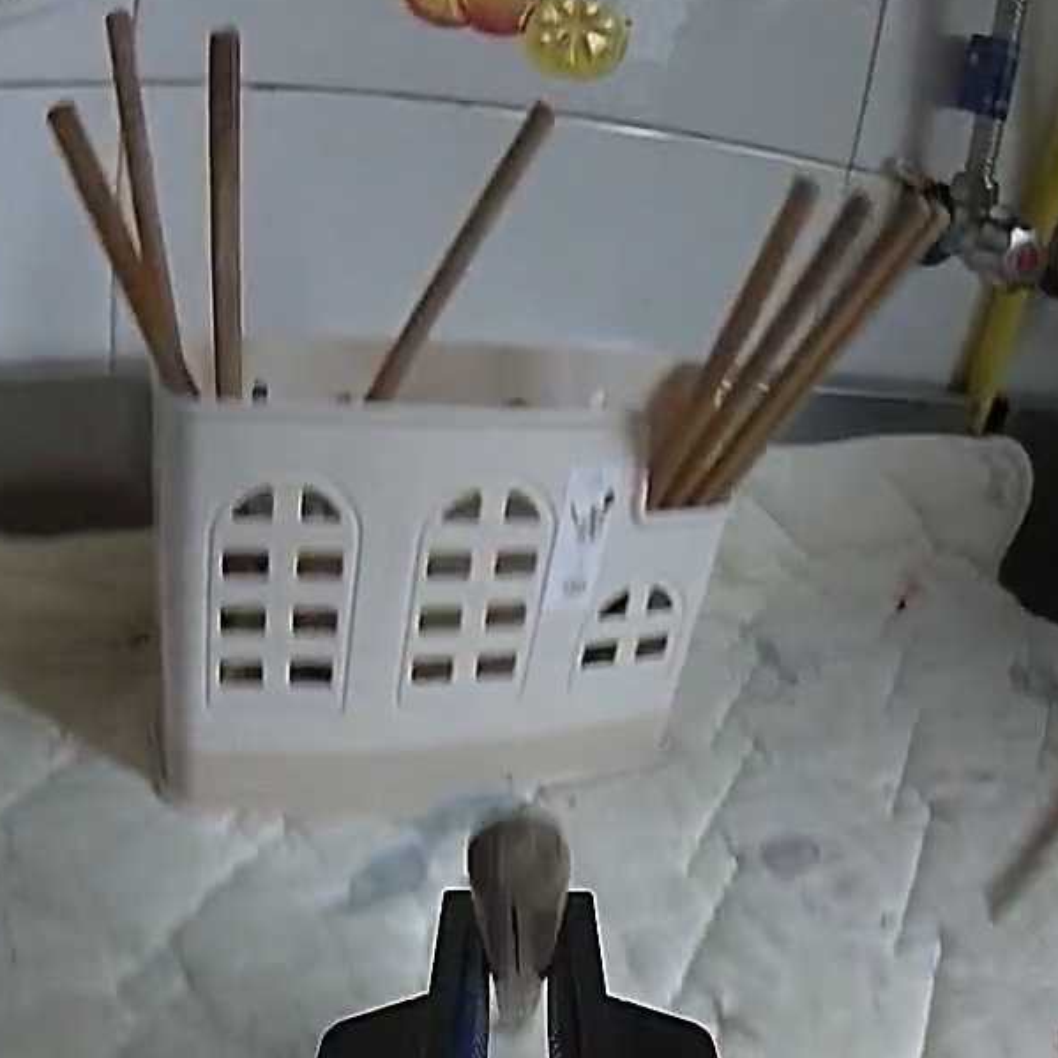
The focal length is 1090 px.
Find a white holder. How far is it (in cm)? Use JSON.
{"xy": [419, 596], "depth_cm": 33.4}
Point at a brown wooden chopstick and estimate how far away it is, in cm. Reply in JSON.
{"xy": [115, 253], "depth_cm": 24.6}
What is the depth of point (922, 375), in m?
0.56
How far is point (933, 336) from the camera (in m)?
0.55
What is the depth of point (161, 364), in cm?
27.8
